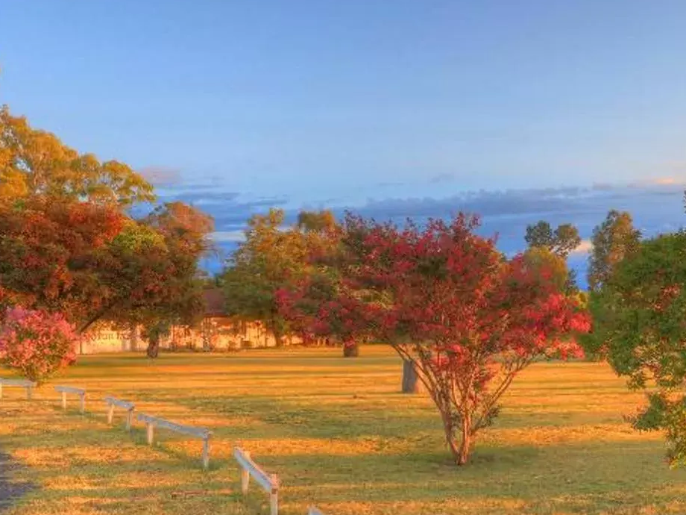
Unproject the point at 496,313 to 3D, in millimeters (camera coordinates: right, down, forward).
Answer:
(2628, 926, 13121)

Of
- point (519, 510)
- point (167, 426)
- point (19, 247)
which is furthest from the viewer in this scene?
point (19, 247)

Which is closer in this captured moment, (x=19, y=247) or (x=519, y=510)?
(x=519, y=510)

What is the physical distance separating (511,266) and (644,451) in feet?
14.1

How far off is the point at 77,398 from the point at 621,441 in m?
14.7

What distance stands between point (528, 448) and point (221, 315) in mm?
41361

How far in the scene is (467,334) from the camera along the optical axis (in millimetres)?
13025

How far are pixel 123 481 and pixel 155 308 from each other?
25369mm

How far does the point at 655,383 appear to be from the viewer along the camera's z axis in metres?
7.64

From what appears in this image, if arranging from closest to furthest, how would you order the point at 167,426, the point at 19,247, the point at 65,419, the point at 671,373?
the point at 671,373, the point at 167,426, the point at 65,419, the point at 19,247

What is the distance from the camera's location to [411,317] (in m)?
13.2

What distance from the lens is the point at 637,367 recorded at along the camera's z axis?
7.84 m

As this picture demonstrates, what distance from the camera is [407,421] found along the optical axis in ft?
61.3

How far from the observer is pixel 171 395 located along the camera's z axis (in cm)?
2550

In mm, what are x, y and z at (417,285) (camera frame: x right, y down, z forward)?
(1356, 455, 13239)

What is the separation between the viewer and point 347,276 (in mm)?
14357

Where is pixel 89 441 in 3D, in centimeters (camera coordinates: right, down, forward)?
(-419, 331, 1634)

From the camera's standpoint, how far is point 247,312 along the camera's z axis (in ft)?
163

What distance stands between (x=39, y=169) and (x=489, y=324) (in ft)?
141

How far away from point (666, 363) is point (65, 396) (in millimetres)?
17921

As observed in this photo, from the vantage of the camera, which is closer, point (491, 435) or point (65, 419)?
point (491, 435)

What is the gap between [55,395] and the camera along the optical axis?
24.8m

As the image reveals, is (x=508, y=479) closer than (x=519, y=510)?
No
